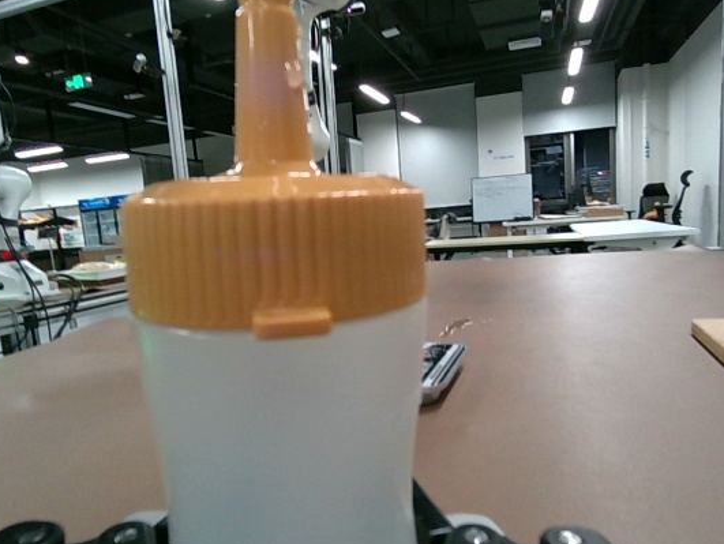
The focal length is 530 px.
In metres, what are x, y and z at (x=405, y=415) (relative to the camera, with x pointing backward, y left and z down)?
(-0.092, -0.008, 0.025)

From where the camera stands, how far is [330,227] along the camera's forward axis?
0.250 feet

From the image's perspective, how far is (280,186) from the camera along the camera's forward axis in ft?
0.25

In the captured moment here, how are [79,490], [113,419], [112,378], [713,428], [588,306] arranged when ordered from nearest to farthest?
1. [79,490]
2. [713,428]
3. [113,419]
4. [112,378]
5. [588,306]

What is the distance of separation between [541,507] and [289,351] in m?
0.26

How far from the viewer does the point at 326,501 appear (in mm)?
82

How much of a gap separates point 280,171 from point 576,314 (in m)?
0.75

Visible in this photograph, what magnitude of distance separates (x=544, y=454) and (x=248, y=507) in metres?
0.30

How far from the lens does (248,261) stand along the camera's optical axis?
0.242 ft

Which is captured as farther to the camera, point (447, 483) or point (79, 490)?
point (79, 490)

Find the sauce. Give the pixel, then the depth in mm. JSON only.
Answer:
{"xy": [278, 413], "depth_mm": 78}

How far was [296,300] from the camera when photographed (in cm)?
7.6

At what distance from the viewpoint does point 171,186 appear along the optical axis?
0.08 m

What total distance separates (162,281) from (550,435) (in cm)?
35.0

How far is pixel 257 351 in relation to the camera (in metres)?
0.07

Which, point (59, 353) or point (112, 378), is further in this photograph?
point (59, 353)

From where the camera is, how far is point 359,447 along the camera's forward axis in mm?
85

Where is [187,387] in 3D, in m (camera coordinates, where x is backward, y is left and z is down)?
(-0.078, 0.026, 0.017)
